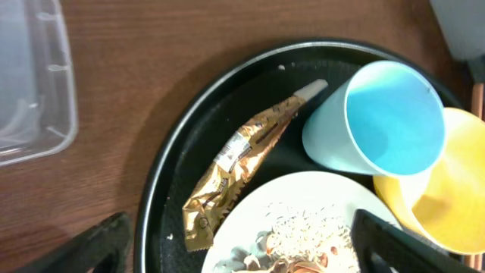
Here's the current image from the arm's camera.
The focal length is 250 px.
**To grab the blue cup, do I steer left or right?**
Right.

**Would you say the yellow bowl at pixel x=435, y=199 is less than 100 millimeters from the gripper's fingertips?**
No.

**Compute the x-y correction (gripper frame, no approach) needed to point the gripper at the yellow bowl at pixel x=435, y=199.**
Right: 192 millimeters, then down: 91 millimeters.

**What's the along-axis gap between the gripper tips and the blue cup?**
Approximately 119 millimeters.

